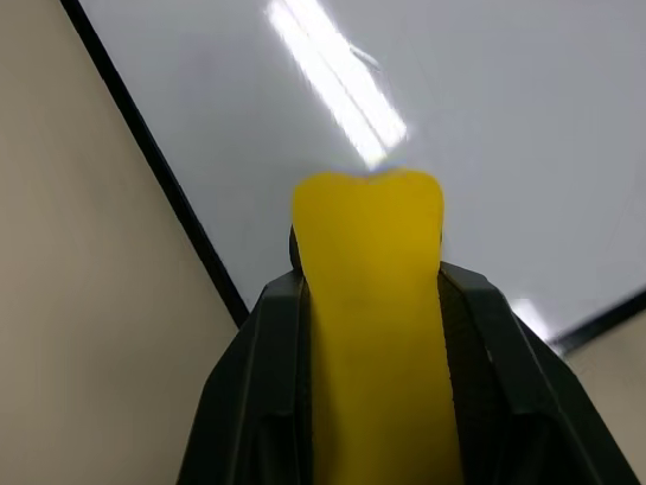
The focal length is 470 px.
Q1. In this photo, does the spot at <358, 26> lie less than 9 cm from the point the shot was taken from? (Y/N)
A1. N

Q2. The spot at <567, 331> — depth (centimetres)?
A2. around 11.0 cm

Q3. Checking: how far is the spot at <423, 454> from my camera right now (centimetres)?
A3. around 8.1 cm

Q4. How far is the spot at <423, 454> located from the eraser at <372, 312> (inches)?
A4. around 1.0 in

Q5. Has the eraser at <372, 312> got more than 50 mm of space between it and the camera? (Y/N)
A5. Y

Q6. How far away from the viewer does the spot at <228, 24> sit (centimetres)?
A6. around 12.9 cm

